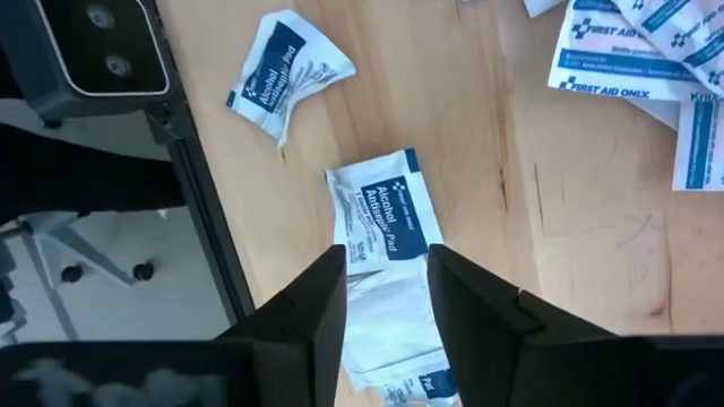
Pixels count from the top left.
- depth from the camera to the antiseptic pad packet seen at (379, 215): 156 mm
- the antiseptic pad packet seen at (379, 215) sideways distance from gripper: 3 mm to the left
